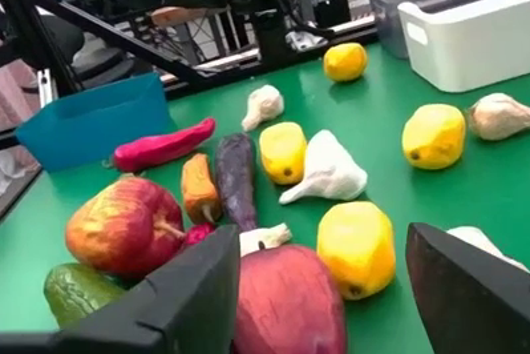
Which of the cucumber or the garlic bulb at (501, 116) does not have the other one to its left, from the camera's view? -> The cucumber
If a tool must reach the cucumber from the side facing the garlic bulb, is that right or left, from the camera's view? -> Right
